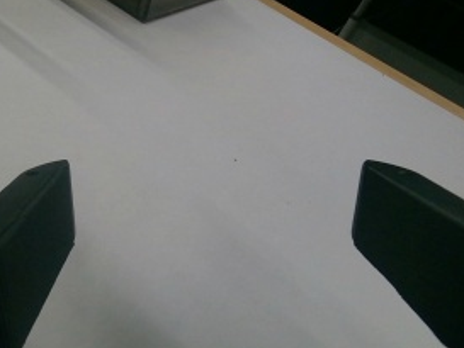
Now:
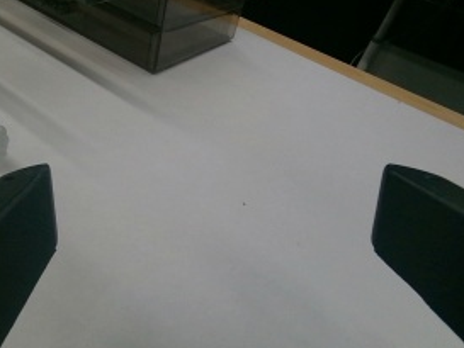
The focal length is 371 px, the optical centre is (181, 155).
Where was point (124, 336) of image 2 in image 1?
[117, 285]
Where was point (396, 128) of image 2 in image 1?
[381, 99]
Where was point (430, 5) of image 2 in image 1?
out of view
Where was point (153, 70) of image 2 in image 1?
[144, 19]
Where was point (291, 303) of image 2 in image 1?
[281, 259]
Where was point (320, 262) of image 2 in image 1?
[308, 221]
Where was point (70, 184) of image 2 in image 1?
[57, 129]
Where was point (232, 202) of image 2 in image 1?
[224, 159]
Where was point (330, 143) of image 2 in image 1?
[319, 108]
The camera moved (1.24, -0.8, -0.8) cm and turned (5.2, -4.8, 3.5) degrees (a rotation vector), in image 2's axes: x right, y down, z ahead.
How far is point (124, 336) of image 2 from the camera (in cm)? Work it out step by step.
Same point in image 1: (117, 285)
Lens distortion: small
With the camera's turn undone = (117, 285) rotated by (-5.2, 4.8, -3.5) degrees = (156, 325)
Disparity in x = 156 - 124 = 32 px
Pixels from centre = 156 - 181 = -25 px
Depth = (focal length * move right - pixels from centre * move ahead) / disparity = (371 * 1.24 - (-25) * (-0.8)) / 32 = (460.04 - 20) / 32 = 440.04 / 32 = 13.8 cm
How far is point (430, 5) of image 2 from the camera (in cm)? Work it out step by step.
Same point in image 1: out of view, so can't triangulate
Estimated depth ≈ 145.6 cm
